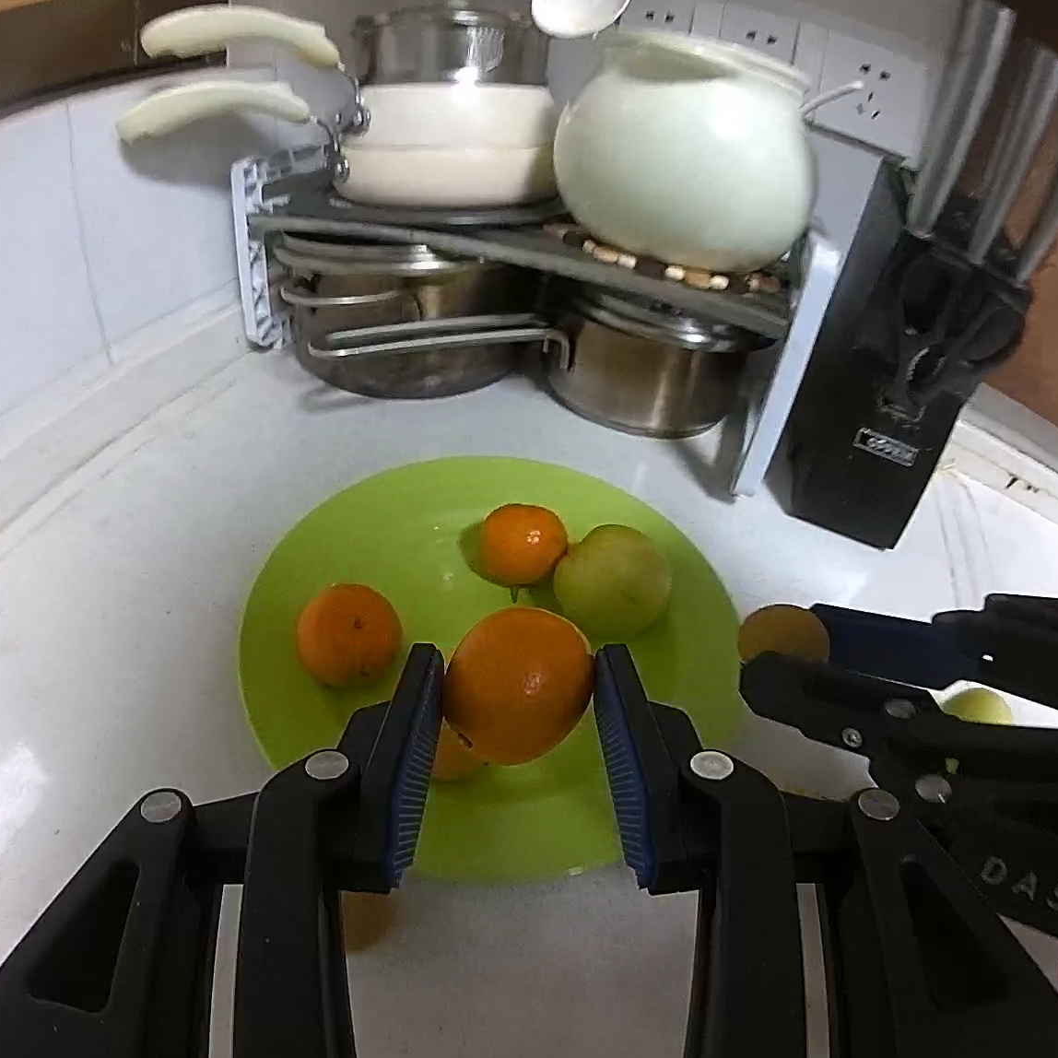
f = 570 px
If the robot picked up the orange seen at <519, 685>, it would carry it to the green plate seen at <358, 535> by moving it to the left in the frame.
the green plate seen at <358, 535> is the destination; in depth from the camera, the orange seen at <519, 685> goes farther
